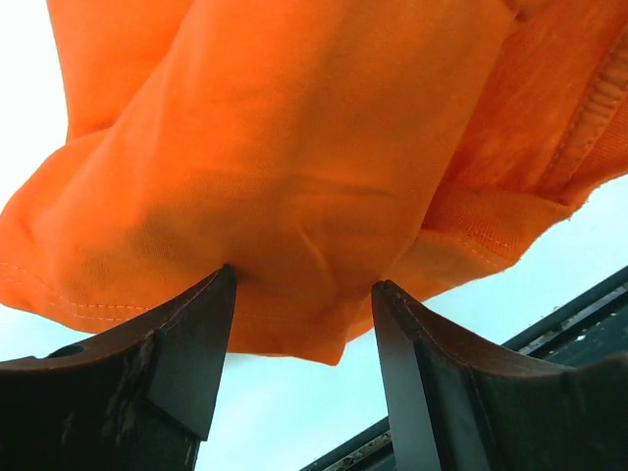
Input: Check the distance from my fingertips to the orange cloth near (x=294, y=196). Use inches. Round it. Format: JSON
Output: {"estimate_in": 2}
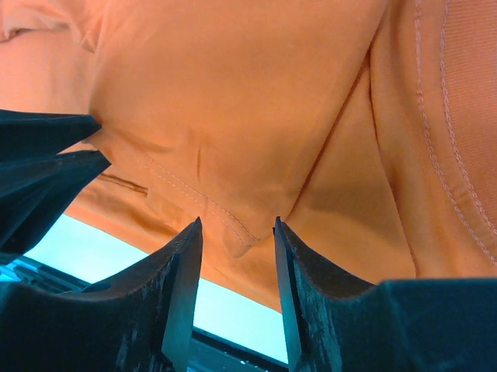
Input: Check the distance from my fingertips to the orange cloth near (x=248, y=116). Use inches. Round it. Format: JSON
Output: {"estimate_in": 2}
